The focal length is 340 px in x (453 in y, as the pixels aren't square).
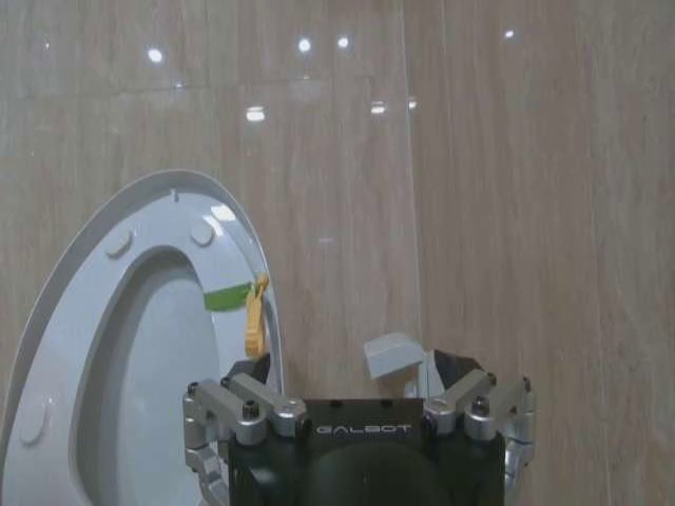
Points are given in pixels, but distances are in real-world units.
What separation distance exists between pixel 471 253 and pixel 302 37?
0.586 m

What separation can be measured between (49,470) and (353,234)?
24.54 inches

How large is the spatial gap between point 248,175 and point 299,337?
0.320 m

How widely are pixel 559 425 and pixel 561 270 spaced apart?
0.145m

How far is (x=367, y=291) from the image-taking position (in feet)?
2.703

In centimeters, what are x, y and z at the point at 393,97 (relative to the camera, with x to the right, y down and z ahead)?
(14.4, -30.6, 87.0)

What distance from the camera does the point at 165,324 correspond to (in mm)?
545

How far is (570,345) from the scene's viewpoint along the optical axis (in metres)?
0.392

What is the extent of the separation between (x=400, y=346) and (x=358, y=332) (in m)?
0.141

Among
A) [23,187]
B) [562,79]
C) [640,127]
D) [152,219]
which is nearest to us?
[640,127]

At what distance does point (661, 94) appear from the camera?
27.2cm

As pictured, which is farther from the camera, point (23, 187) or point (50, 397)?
point (23, 187)

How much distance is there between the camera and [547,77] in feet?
1.342

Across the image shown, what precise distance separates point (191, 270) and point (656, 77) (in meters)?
0.592

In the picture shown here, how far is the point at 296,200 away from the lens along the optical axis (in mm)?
835

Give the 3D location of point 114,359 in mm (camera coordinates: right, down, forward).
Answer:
(-334, 116, 509)

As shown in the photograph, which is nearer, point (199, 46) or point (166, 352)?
point (166, 352)

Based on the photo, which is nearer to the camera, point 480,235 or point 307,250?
point 480,235

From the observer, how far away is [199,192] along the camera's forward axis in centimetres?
59.1

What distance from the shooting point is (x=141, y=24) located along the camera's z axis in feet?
2.718

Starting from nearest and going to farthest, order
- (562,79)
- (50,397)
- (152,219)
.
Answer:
(562,79) → (50,397) → (152,219)

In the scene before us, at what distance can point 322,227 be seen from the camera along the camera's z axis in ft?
2.732

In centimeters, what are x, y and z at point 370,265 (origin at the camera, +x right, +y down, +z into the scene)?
(8.0, 1.4, 83.0)
